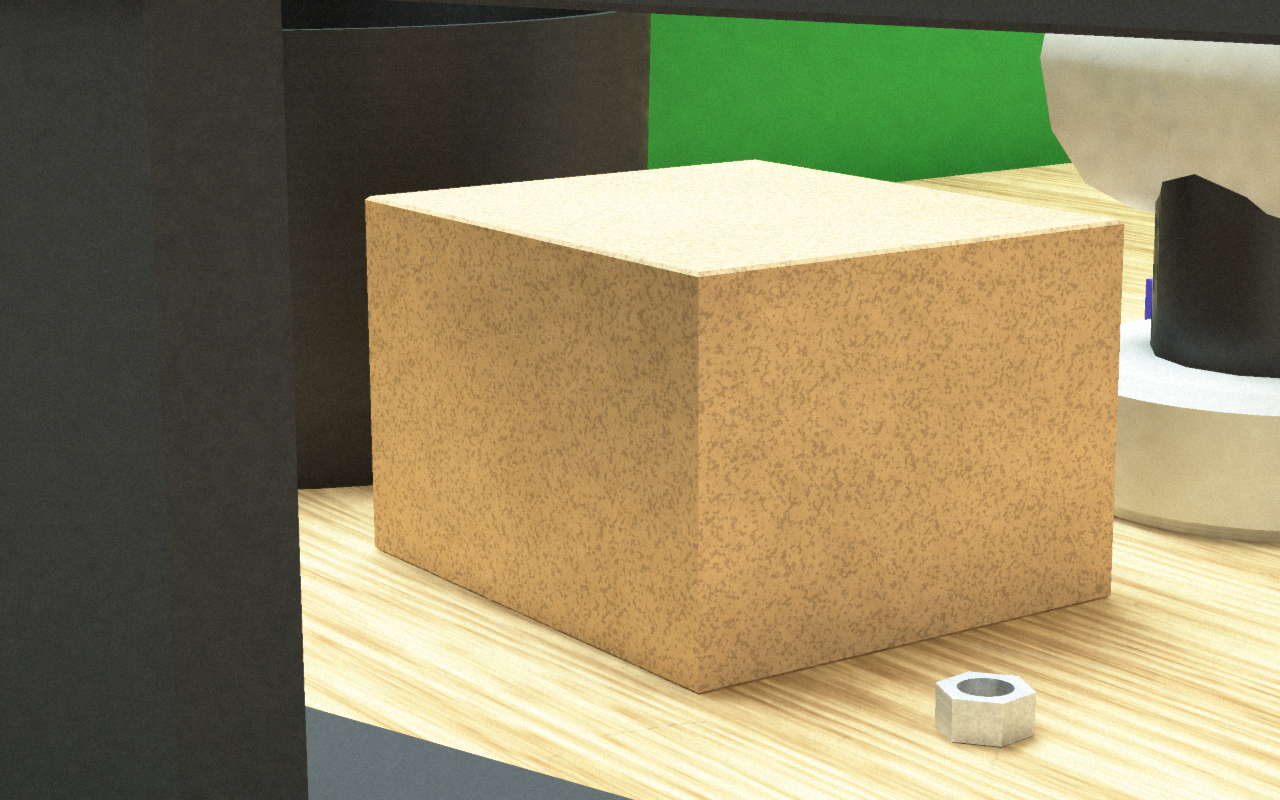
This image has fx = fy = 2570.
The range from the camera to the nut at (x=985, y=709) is 46.2 centimeters.
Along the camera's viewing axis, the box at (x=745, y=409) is 48.5 centimeters out.
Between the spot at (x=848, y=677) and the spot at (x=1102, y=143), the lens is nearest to the spot at (x=848, y=677).
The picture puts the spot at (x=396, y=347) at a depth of 57.1 centimeters.
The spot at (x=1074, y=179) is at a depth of 120.9 centimeters.
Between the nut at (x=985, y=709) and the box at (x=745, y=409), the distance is 7.2 centimeters.
